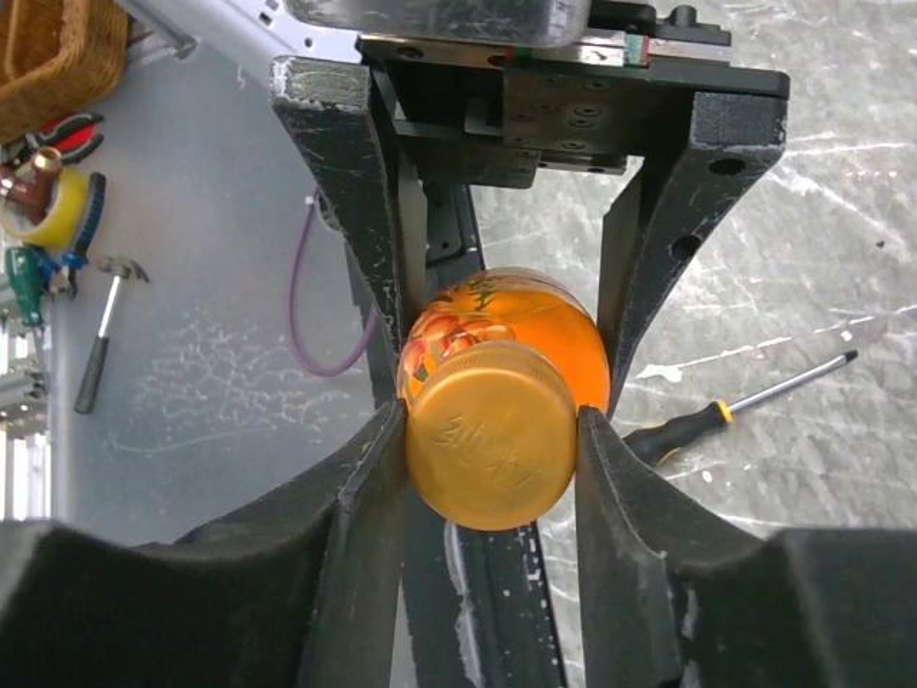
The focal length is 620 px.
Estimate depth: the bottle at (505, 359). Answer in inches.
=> About 5.5 inches
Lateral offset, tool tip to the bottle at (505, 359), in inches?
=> Right by 0.1 inches
